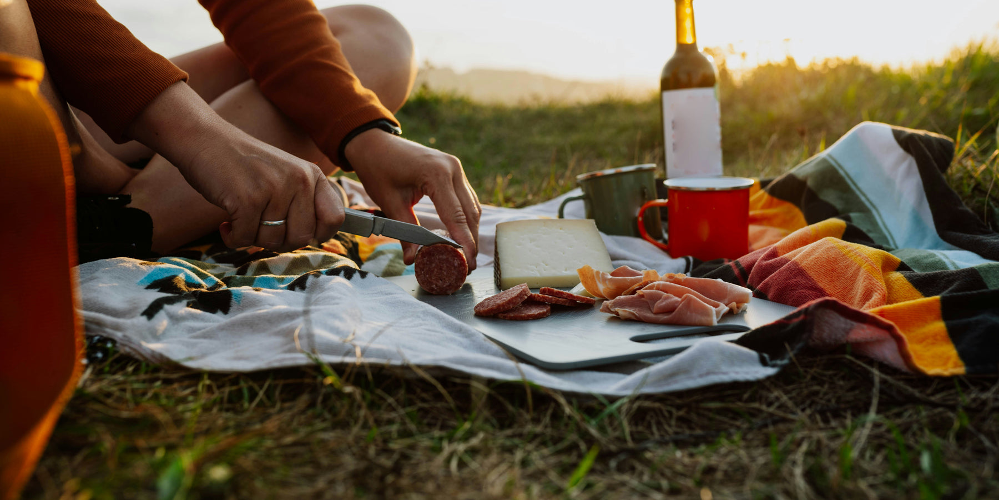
Give me the range from the camera to the black wristband.
68.9 centimetres

In terms of depth, which comes first from the camera: the metal camping mug at (705, 217) or the knife at (389, 228)?
the knife

Check whether the metal camping mug at (705, 217) measures more than 4 centimetres from side to side.
yep

Depth of the cheese wedge from the viewer?
68.0 centimetres

From the black wristband at (358, 132), how far is the metal camping mug at (705, 217)?
34.7 centimetres

